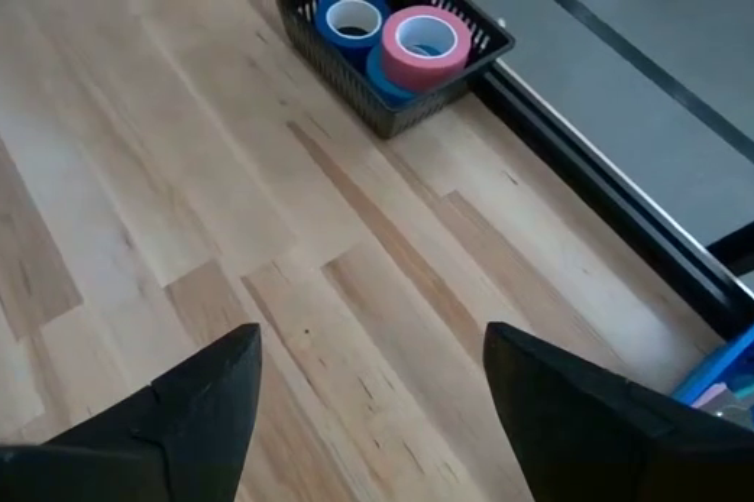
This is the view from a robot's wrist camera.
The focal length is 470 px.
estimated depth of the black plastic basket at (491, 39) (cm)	32.9
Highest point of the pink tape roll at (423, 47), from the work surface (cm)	5.3
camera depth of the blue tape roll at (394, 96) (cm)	33.2
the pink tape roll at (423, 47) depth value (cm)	33.4
